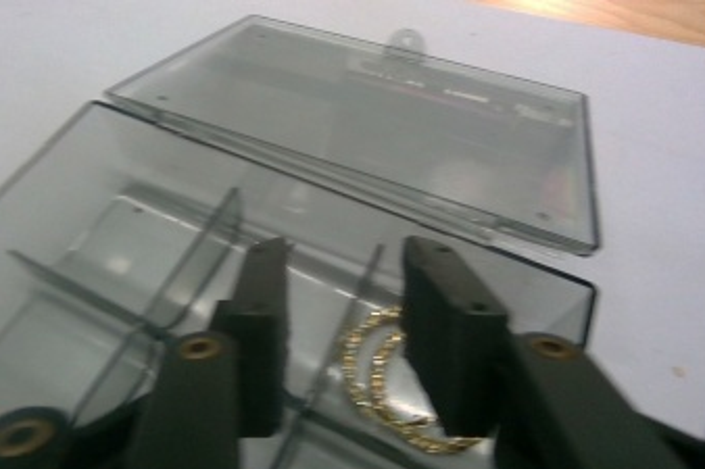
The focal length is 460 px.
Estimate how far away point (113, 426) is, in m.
0.060
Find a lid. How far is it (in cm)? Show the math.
Location: (366, 115)
Edges: (147, 69), (592, 180)
Size in the image = √((592 − 147)² + (180 − 69)²) = 459 px
Actual size ≈ 22.8 cm
Depth = focal length × actual size / size in the image = 460 × 22.8 / 459 = 22.8 cm
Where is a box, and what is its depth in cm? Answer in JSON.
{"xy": [21, 282], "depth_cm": 18.0}
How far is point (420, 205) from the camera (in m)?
0.190
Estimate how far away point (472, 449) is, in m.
0.144
